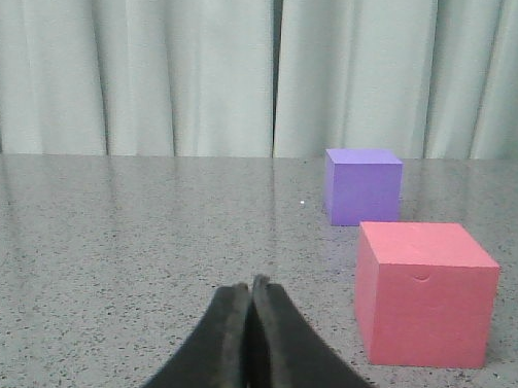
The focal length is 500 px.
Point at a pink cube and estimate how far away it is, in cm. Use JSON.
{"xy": [425, 276], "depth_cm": 25.3}
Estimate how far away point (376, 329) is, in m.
0.266
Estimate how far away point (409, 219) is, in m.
0.485
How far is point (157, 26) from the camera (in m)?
0.676
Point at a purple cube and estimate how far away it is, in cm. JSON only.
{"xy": [364, 177], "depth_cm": 45.3}
